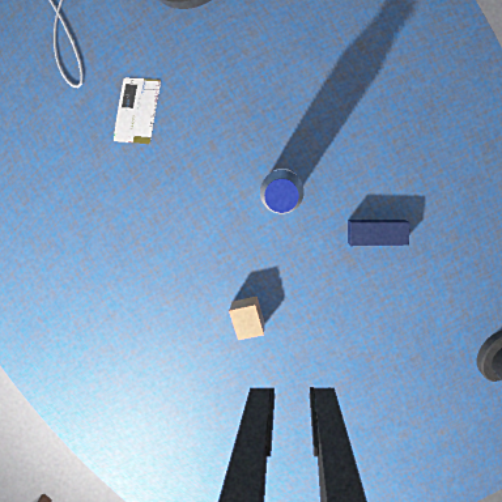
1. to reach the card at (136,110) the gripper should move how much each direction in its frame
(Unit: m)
0.197 to the left, 0.153 up, 0.343 forward
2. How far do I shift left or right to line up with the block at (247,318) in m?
0.055 to the left
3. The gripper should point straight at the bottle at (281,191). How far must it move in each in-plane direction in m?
0.008 to the left, 0.049 up
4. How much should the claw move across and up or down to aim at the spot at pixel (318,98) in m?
0.033 to the right, 0.156 up
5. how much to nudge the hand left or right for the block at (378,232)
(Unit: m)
0.108 to the right
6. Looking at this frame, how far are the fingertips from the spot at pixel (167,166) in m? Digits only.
0.386
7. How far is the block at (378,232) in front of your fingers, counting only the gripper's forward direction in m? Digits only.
0.327
